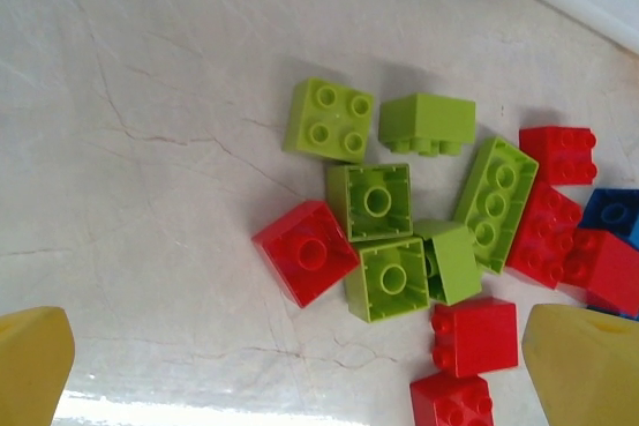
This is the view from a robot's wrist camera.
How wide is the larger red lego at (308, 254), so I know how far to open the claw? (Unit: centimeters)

Roughly 3.2 cm.

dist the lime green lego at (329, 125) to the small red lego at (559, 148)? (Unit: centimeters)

Roughly 13.1 cm.

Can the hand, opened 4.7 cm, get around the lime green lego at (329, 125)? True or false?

True.

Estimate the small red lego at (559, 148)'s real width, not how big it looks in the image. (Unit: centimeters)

Roughly 3.3 cm.

